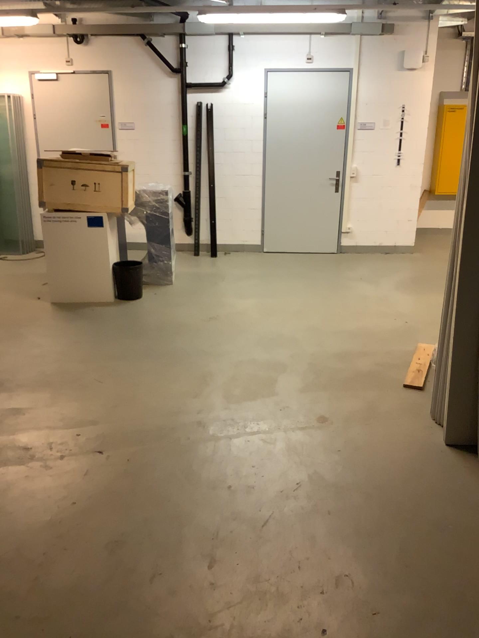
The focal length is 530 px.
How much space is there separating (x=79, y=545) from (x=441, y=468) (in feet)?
5.72

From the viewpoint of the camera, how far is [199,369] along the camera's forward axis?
3781mm

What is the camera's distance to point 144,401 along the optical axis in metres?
3.33

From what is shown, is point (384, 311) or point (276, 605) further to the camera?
point (384, 311)

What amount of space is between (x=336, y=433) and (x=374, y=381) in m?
0.75

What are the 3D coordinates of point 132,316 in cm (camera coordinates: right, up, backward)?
(-96, -4, -484)

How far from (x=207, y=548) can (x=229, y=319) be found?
2757 millimetres

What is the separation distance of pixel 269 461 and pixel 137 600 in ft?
3.29

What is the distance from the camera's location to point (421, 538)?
7.27 feet

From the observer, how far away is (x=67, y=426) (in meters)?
3.04

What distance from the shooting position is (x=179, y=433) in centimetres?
298

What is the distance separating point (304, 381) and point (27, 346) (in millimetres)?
2169

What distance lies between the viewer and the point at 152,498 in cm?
245

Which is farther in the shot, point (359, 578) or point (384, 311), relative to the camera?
point (384, 311)

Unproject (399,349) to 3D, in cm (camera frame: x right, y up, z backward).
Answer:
(125, -29, -416)

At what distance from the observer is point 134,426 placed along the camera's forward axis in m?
3.05

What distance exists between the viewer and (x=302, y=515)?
2.34m

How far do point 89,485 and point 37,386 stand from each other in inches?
47.0

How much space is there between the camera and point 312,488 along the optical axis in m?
2.52

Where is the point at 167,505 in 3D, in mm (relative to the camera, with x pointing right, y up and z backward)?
(-322, -875, -2408)
